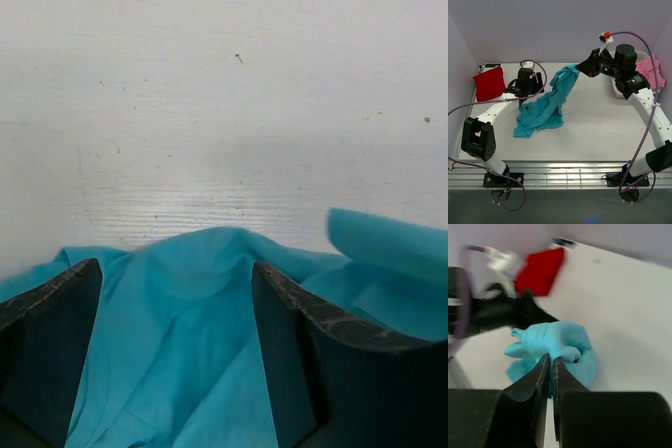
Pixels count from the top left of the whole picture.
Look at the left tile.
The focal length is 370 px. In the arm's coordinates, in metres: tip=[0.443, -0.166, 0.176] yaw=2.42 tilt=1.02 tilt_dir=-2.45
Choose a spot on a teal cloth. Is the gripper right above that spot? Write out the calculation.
Teal cloth: at (175, 317)
Going straight down, the gripper lands at: (139, 269)
Offset right in the picture ~ 0.031 m
Offset up in the picture ~ -0.040 m
Picture right, in the arm's axes = (cos(yaw), sin(yaw)) = (cos(2.42), sin(2.42)) = (-0.751, 0.661)
Picture up, in the arm's axes = (-sin(yaw), cos(yaw)) = (-0.661, -0.751)
Move = offset right * picture right + offset up * picture up = 0.031 * (-0.751, 0.661) + (-0.040) * (-0.661, -0.751) = (0.003, 0.051) m
Target = tip + move = (0.443, -0.166) + (0.003, 0.051) = (0.446, -0.115) m
Length of the move = sqrt(0.003**2 + 0.051**2) = 0.051 m
Lined up (within 0.02 m)? 0.051 >= 0.02, so no
